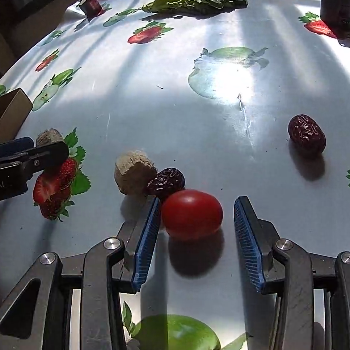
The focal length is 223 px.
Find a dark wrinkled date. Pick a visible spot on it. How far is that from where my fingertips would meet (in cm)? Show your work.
Where the fingertips would meet: at (197, 204), depth ≈ 12.9 cm
Dark wrinkled date: at (167, 179), depth ≈ 13.0 cm
Ahead = object depth − fingertip depth = 13.0 − 12.9 = 0.1 cm
Right of the fingertips ≈ -1.8 cm
Down from the fingertips ≈ -1.5 cm
Distance = √(ahead² + right² + down²) = √(0.1² + (-1.8)² + (-1.5)²) = 2.3 cm
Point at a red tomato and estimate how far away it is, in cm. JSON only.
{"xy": [192, 212], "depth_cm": 10.5}
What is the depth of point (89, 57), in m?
0.310
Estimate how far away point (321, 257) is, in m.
0.071
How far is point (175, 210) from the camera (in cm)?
10.6
